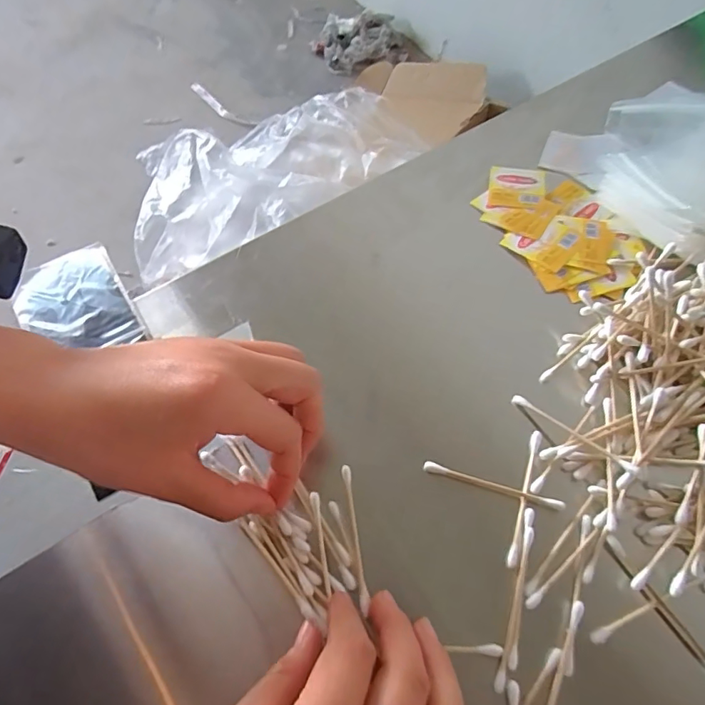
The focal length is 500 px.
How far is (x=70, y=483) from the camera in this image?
0.277 meters

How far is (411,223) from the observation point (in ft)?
1.129

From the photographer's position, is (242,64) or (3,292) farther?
(242,64)

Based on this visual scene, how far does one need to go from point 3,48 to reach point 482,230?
4.735ft

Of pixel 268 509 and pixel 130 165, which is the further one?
pixel 130 165

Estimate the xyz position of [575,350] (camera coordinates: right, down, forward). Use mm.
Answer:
(129, -1, 293)

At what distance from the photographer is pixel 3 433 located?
0.675ft

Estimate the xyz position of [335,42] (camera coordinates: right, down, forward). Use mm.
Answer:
(-37, -687, 1104)

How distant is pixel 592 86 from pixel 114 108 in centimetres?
104.5

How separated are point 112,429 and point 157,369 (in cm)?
2.9

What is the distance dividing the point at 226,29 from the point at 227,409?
1.268 meters

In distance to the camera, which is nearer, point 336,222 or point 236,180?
point 336,222

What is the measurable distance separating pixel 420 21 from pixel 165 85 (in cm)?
62.2

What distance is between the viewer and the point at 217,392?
0.206 meters

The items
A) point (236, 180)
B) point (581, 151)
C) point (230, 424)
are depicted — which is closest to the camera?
point (230, 424)

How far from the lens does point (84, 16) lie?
1255 mm

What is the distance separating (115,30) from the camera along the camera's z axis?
122.0 centimetres

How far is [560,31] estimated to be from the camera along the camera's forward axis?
1.014 metres

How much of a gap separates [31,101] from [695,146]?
1.323 meters

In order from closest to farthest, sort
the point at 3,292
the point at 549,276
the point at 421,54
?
the point at 3,292 < the point at 549,276 < the point at 421,54

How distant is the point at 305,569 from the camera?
24.8 cm

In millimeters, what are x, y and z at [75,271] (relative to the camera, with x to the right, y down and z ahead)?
(-189, -56, 342)

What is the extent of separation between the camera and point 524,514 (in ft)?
0.845
